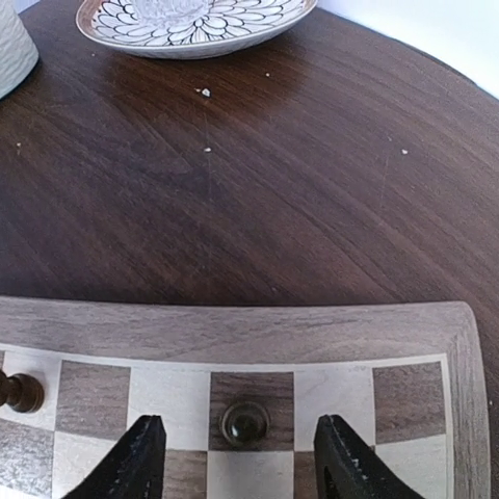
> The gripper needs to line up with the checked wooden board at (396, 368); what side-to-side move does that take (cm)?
6.1 cm right
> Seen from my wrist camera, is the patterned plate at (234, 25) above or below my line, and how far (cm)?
15.4 cm up
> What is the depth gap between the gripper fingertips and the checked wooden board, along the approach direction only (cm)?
2.9 cm
